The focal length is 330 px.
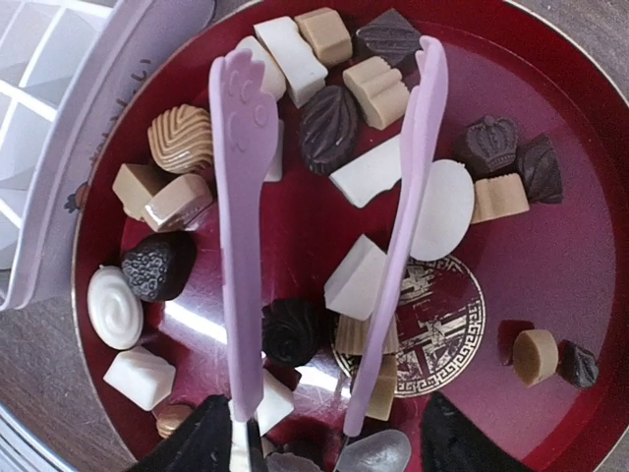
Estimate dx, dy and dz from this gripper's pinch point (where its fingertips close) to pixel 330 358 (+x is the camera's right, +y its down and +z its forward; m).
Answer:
(0.003, 0.000, 0.046)

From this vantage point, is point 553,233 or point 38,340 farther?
point 38,340

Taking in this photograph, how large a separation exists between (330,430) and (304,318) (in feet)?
0.20

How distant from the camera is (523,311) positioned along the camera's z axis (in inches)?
5.24

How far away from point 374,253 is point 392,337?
0.04 meters

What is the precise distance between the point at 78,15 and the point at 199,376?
17.5cm

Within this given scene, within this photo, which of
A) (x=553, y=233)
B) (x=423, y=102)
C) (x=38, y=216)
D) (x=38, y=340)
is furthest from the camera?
(x=38, y=340)

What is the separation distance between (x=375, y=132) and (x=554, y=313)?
122 mm

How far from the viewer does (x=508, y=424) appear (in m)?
0.14

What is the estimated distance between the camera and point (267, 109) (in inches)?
4.25

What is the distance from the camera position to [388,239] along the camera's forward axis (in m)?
0.14

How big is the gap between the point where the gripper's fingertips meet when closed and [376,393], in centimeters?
3.0

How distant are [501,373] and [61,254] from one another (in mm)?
210

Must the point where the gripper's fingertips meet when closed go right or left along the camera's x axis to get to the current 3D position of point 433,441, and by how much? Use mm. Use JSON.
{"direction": "right", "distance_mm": 31}

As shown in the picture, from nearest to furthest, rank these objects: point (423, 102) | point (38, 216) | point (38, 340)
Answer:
point (423, 102) < point (38, 216) < point (38, 340)

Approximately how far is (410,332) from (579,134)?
0.13m

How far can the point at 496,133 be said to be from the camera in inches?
4.58

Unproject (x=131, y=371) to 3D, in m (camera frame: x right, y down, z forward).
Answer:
(-0.082, 0.060, 0.121)

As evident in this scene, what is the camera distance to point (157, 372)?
12.7 cm

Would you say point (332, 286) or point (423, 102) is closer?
point (423, 102)

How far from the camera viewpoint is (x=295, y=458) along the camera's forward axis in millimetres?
122

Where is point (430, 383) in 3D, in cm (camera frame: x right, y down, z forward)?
(5.1, 6.8, 13.6)

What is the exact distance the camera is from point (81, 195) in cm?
11.6

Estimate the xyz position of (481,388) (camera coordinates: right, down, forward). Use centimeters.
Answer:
(7.8, 7.4, 13.5)

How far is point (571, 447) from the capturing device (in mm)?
130

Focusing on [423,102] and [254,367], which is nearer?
[423,102]

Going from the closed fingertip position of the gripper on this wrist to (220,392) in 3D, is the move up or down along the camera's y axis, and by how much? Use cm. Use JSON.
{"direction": "down", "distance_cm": 2.1}
